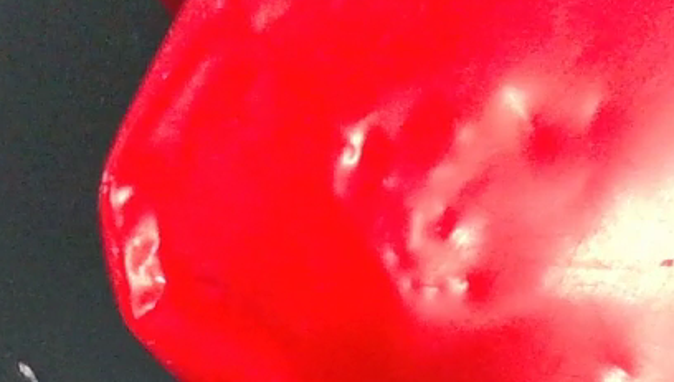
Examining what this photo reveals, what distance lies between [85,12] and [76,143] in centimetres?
2.6

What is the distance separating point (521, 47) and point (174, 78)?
0.123 ft

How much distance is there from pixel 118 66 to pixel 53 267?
0.043m

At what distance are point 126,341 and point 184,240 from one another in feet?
0.256

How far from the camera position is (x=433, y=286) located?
0.248 feet

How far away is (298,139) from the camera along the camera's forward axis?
0.255 ft

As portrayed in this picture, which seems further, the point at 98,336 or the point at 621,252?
the point at 98,336

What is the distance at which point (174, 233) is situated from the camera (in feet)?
0.261

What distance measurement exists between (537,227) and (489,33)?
0.020 m

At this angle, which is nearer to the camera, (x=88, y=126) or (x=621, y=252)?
(x=621, y=252)

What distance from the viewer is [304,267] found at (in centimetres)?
7.7

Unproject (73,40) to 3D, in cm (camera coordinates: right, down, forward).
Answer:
(-5.4, -3.0, 14.8)

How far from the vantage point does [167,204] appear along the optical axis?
8.0 centimetres

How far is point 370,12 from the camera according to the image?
0.078m

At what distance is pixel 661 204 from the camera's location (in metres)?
0.076

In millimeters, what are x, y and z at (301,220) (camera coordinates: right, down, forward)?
(-4, 3, 77)

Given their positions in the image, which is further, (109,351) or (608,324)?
(109,351)

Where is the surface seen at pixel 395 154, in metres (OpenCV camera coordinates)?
(0.006, -0.004, 0.076)

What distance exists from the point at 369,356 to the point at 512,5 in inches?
1.54

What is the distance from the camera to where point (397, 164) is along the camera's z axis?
0.250 feet

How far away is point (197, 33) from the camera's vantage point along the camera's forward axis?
81 mm
